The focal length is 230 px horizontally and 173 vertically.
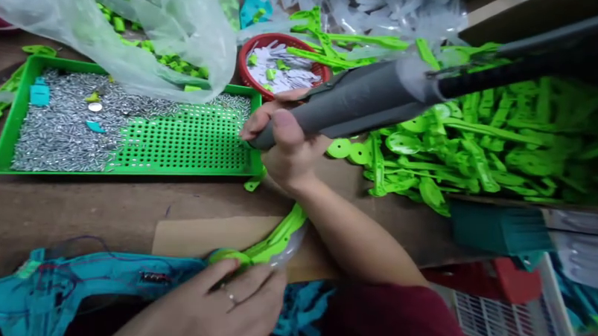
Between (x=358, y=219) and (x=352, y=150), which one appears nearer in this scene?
(x=358, y=219)

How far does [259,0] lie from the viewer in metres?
0.31

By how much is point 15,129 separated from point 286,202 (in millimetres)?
316

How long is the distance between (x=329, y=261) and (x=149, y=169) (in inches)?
11.05

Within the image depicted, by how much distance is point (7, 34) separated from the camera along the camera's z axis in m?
0.15

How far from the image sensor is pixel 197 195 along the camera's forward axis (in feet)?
0.88

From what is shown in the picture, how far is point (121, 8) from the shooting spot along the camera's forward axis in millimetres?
191

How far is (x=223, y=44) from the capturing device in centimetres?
19.2

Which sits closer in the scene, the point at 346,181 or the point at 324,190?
the point at 324,190

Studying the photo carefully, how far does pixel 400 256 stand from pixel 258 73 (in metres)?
0.34

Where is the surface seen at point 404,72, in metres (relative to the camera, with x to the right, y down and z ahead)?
(0.047, -0.058, 0.113)

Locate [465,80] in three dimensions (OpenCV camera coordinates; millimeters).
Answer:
(69, -50, 112)

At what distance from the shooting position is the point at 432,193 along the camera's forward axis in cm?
44.6

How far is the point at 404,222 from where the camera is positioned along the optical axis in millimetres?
465

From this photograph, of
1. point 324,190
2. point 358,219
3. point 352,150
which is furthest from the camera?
point 352,150

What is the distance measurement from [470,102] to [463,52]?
13.1cm

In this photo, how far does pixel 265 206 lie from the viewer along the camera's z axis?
324 mm

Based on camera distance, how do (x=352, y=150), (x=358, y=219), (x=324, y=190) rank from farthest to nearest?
1. (x=352, y=150)
2. (x=358, y=219)
3. (x=324, y=190)

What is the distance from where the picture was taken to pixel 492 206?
49.4 cm

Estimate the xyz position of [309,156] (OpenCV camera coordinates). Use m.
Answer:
(0.007, -0.013, 0.199)

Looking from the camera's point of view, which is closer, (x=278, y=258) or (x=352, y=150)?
(x=278, y=258)

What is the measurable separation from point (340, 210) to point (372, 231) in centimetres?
5.4

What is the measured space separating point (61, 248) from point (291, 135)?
25.5cm
